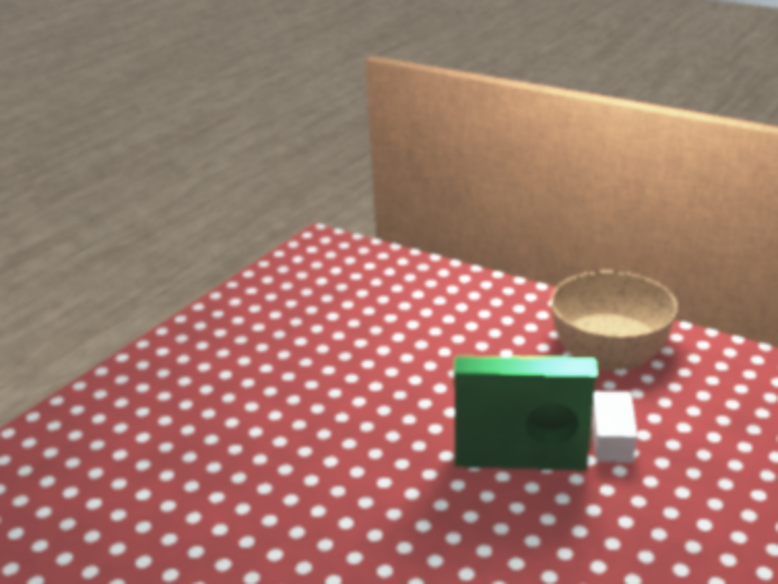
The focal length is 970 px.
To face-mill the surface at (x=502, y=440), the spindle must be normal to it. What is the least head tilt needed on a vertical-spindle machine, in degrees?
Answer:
around 90 degrees
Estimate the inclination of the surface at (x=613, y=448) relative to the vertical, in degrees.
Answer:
around 0 degrees
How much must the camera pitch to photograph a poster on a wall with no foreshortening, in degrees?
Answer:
around 30 degrees
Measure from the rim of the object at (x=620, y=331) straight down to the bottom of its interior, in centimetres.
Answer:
around 5.3 cm
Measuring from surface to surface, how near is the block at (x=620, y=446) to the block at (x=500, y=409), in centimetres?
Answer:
around 0.9 cm
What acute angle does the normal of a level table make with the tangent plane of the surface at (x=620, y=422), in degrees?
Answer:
around 90 degrees
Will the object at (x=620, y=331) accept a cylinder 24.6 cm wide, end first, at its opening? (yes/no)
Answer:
no
